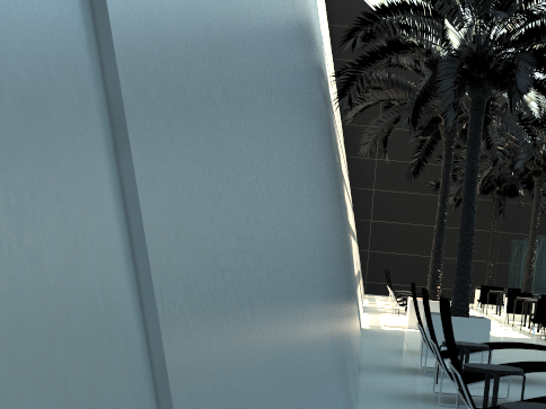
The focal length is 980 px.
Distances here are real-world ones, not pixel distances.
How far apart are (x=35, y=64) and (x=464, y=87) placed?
1566cm

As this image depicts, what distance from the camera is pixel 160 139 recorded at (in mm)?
1570

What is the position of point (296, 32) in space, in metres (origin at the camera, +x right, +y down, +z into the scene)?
(0.18, -1.21, 7.45)

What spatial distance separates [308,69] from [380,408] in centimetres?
316

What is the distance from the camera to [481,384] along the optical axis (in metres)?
11.7

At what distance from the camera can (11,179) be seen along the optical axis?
3.07 feet

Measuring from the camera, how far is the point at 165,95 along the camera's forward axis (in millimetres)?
1674

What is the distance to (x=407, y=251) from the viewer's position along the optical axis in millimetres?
39993

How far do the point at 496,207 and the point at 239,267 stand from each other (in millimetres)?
35387

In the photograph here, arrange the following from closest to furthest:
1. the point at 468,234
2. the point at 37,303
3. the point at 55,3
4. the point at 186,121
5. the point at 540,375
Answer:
the point at 37,303 → the point at 55,3 → the point at 186,121 → the point at 540,375 → the point at 468,234

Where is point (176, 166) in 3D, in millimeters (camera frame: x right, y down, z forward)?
(-154, -58, 1667)

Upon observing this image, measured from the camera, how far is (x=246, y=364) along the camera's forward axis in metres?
2.11

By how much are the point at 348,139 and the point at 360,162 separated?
1.05 meters

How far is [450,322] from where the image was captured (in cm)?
707

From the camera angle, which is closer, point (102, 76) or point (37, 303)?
point (37, 303)

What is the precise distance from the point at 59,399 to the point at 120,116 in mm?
506

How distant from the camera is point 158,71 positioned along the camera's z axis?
165cm

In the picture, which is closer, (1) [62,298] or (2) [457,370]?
(1) [62,298]

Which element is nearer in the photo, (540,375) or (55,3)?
(55,3)

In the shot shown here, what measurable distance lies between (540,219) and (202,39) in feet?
128

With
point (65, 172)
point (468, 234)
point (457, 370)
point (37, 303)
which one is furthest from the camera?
point (468, 234)

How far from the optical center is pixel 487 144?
22.8 m

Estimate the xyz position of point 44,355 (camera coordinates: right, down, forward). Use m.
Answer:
(-0.21, 0.14, 0.93)
